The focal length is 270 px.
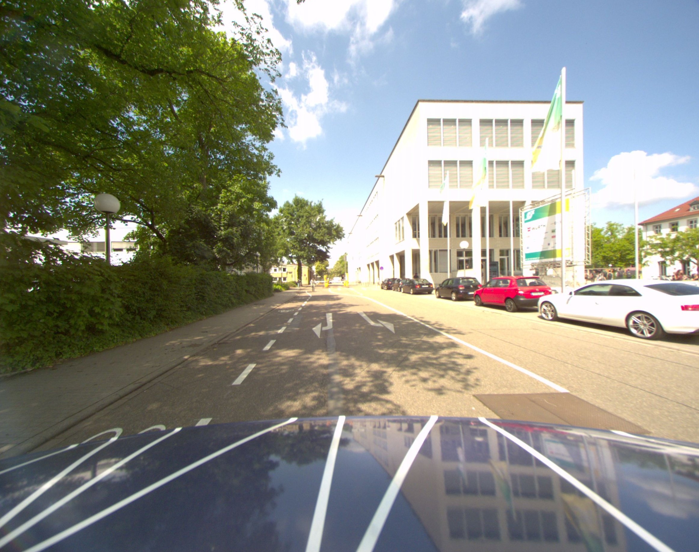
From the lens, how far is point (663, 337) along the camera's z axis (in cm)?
627

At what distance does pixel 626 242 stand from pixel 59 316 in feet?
343

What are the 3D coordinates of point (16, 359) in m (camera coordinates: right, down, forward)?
(-5.51, 1.38, 4.34)

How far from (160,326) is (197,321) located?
7.66 ft

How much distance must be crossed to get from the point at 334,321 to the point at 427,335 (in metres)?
4.01

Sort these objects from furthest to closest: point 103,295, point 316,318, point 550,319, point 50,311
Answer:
point 316,318 > point 550,319 > point 103,295 > point 50,311

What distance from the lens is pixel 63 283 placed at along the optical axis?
5199 mm

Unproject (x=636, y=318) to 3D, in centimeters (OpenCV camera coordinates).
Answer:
(686, 101, 671)

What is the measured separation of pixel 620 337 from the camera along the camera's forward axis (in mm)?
7338

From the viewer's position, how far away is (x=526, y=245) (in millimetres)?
16043

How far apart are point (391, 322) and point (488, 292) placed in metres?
6.01

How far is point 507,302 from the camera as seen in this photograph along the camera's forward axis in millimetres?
11769

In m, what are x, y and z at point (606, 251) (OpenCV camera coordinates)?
(68.17, -6.42, 74.48)

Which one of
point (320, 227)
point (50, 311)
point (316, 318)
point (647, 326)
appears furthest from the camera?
point (320, 227)

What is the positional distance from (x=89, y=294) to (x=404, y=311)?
1109 centimetres

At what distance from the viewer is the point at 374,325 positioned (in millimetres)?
9258

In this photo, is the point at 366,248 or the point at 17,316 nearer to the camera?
the point at 17,316

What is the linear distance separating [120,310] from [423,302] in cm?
1529

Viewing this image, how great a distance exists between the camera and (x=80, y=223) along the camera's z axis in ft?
42.5

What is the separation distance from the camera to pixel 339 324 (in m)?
9.70

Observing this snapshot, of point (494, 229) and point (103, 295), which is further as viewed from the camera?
point (494, 229)

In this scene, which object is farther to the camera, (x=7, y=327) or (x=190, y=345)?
(x=190, y=345)

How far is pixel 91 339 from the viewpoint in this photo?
6021mm
